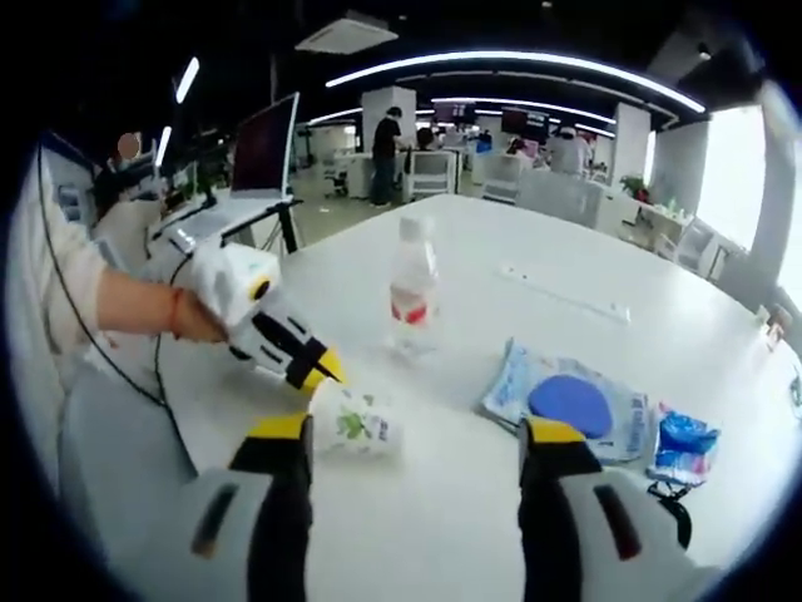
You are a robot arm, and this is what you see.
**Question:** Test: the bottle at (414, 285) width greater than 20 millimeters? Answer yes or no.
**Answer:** yes

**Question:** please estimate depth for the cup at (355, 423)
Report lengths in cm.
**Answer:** 19.7 centimeters

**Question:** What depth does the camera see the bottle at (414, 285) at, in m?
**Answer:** 0.259 meters

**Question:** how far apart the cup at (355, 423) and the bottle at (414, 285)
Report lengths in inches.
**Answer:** 5.5 inches

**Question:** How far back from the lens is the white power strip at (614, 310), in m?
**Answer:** 0.404 meters

